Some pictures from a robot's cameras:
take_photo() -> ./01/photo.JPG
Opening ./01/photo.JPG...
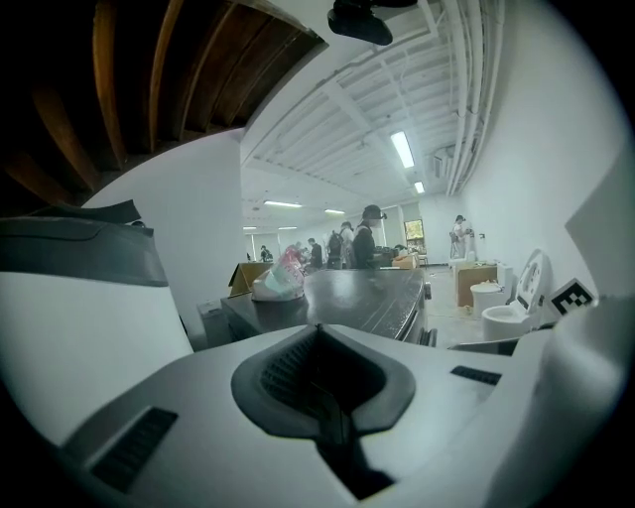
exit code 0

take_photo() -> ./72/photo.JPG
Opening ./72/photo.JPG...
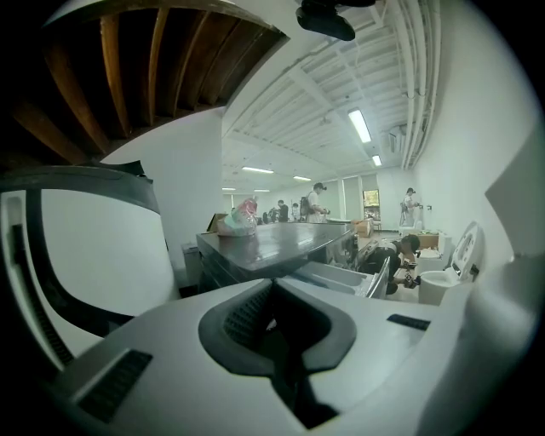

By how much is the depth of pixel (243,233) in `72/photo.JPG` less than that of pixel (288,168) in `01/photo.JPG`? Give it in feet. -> 6.5 feet.
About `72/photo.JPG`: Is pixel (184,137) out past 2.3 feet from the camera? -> Yes.
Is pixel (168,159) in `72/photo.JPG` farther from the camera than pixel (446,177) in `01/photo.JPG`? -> No.
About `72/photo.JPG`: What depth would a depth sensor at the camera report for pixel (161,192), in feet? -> 3.9 feet.
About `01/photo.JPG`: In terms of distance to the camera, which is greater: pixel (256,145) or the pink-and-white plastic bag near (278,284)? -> Pixel (256,145).
